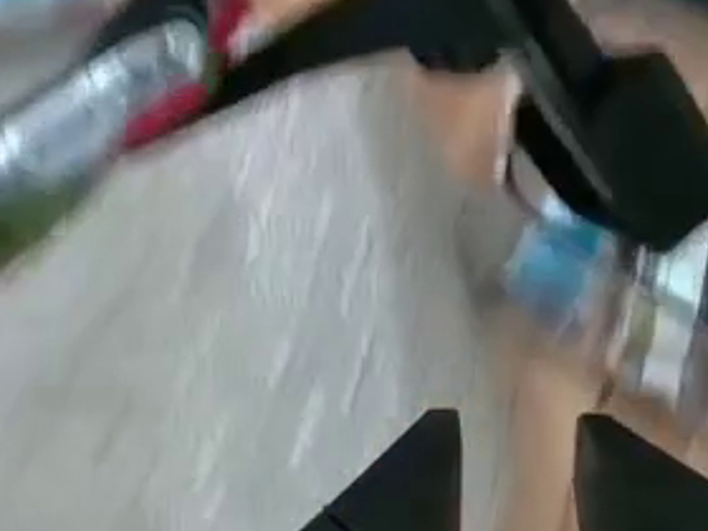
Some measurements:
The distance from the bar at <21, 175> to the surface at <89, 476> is 6 inches.
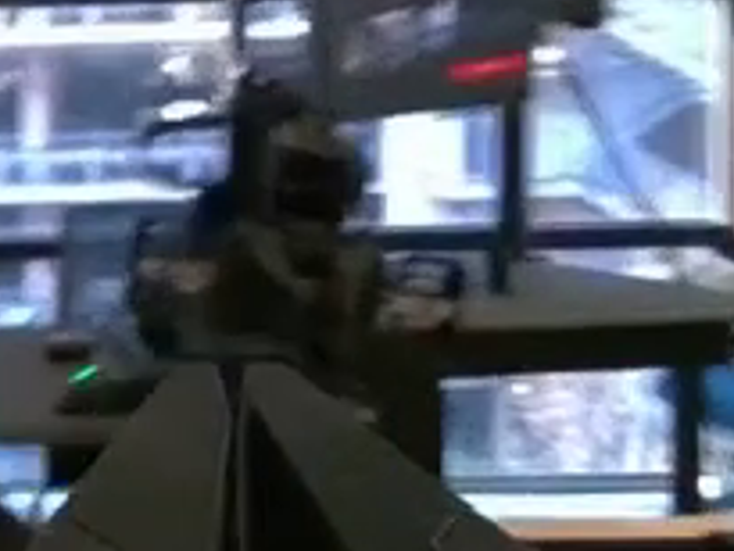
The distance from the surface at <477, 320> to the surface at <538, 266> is 14 inches.
